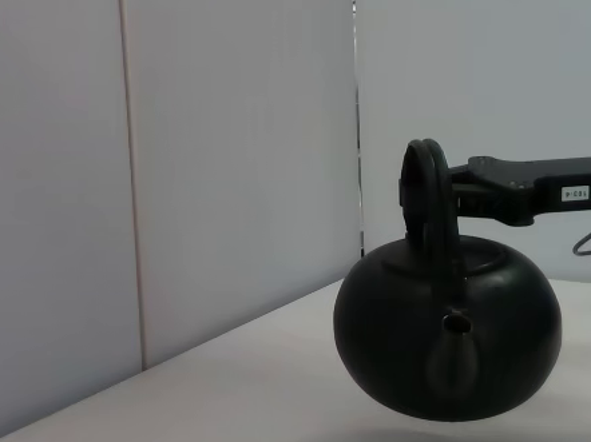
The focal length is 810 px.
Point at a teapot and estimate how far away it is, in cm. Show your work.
Pixel: (445, 318)
Edge pixels: (347, 369), (502, 244)
Size in pixels = √((502 − 347)² + (369 − 244)²) = 199 px
Physical size ≈ 11.3 cm
Depth = focal length × physical size ÷ size in pixels = 810 × 11.3 ÷ 199 = 46.0 cm
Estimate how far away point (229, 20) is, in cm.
78.8
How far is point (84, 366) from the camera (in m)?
0.64
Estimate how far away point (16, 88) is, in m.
0.57
